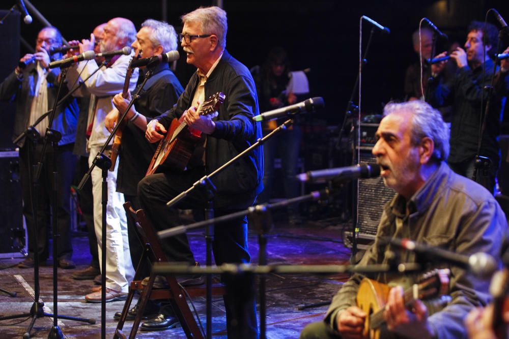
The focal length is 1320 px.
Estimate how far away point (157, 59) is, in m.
7.97
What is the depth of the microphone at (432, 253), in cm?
346.5
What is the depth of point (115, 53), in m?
8.44
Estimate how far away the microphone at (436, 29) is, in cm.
1107.4
